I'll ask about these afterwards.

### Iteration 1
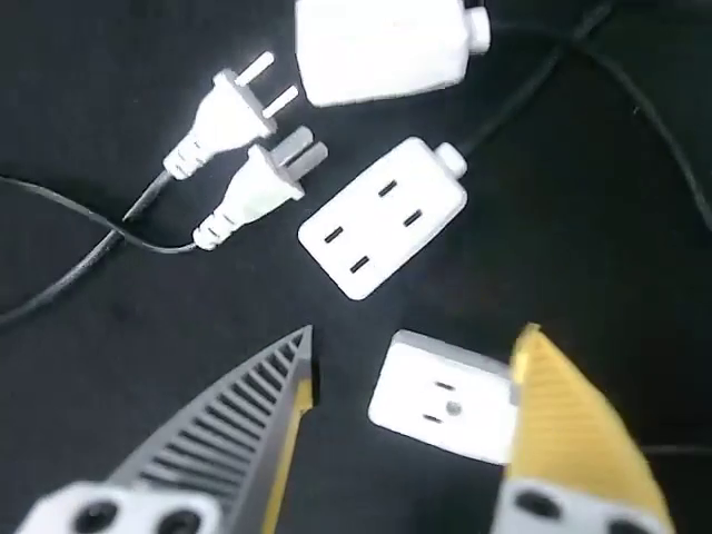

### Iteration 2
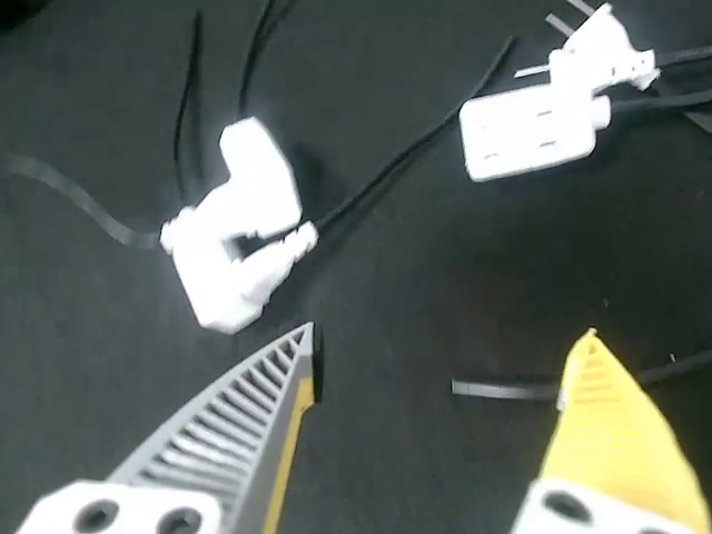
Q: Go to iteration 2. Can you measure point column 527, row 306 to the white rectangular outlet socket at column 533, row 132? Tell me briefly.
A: roughly 6.9 centimeters
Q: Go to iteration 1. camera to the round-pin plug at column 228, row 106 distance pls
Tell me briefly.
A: Around 16.2 centimeters.
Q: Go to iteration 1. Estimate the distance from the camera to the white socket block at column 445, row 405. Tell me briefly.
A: 16.2 centimeters.
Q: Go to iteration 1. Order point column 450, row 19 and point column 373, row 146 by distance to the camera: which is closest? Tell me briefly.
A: It's point column 450, row 19.
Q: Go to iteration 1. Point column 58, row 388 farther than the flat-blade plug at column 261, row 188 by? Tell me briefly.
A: My estimate is 3.7 centimeters.
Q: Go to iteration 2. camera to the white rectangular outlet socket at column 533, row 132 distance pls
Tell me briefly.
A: 20.0 centimeters.
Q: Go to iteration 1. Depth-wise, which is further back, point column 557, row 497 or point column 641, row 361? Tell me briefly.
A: Point column 641, row 361 is the farther one.
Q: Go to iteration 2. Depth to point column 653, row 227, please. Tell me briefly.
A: Its depth is about 20.0 centimeters.
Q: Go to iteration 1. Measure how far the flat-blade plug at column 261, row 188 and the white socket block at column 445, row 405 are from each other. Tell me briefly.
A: They're about 9.1 centimeters apart.
